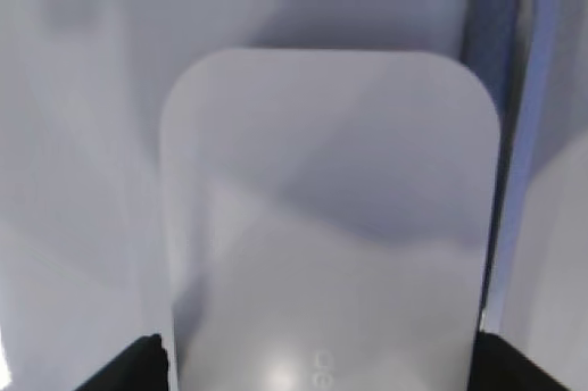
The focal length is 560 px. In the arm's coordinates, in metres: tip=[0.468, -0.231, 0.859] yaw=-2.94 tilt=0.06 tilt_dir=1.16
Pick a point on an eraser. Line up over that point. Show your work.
Eraser: at (329, 307)
Where the gripper would land: (313, 369)
Gap right in the picture ~ 0.003 m
Gap up in the picture ~ 0.018 m
Picture right, in the arm's axes = (cos(yaw), sin(yaw)) = (cos(-2.94), sin(-2.94)) = (-0.980, -0.200)
Picture up, in the arm's axes = (-sin(yaw), cos(yaw)) = (0.200, -0.980)
Move = gap right * picture right + gap up * picture up = 0.003 * (-0.980, -0.200) + 0.018 * (0.200, -0.980) = (0.001, -0.018) m
Target = tip + move = (0.468, -0.231) + (0.001, -0.018) = (0.469, -0.249) m
Length of the move = sqrt(0.001**2 + (-0.018)**2) = 0.018 m
Lined up before moving (within 0.02 m)? 0.018 < 0.02, so yes
